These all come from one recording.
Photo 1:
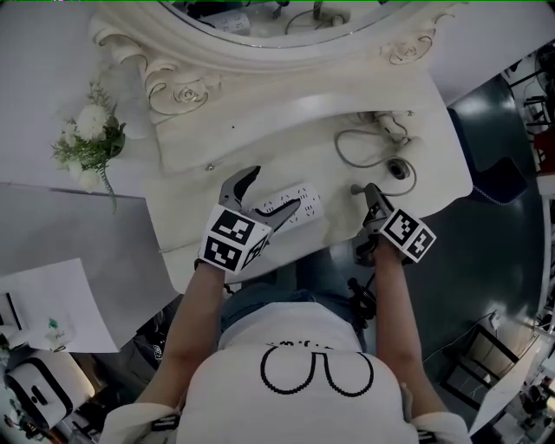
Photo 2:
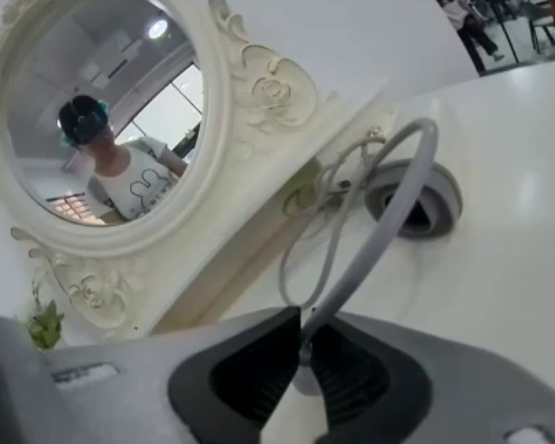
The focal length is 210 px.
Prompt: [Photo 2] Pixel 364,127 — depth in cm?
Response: 25.1 cm

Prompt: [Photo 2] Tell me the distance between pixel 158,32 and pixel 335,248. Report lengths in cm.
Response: 622.7 cm

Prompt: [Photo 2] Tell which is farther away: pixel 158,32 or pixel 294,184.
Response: pixel 158,32

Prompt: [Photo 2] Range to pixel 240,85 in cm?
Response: 31.5 cm

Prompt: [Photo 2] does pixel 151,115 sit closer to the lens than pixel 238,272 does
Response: no

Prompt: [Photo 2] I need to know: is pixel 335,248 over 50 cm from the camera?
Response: no

